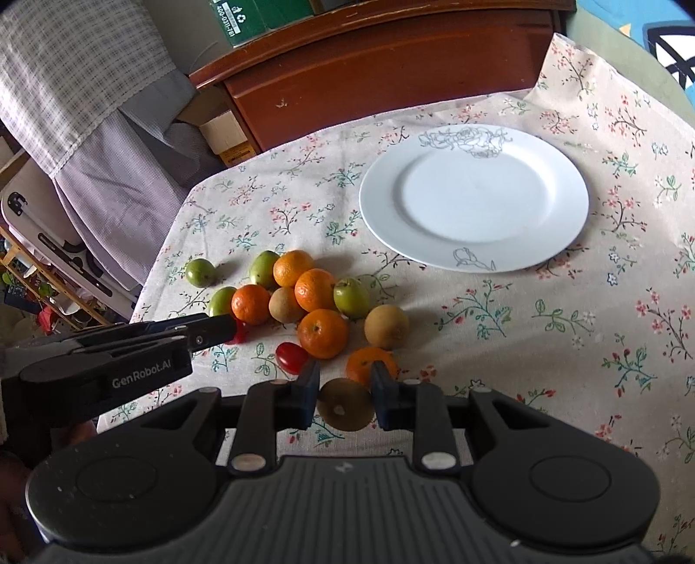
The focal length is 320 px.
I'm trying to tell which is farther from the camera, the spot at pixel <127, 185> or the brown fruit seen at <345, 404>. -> The spot at pixel <127, 185>.
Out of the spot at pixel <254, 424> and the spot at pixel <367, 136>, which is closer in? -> Going with the spot at pixel <254, 424>.
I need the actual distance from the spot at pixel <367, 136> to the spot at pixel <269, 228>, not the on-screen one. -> My estimate is 0.162 m.
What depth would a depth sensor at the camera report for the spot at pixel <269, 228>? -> Looks like 0.328 m.
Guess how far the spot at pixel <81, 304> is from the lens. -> The camera is 0.679 m from the spot at pixel <81, 304>.
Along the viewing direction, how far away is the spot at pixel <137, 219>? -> Approximately 0.552 m.
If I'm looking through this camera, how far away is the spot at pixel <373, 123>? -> Around 0.366 m.
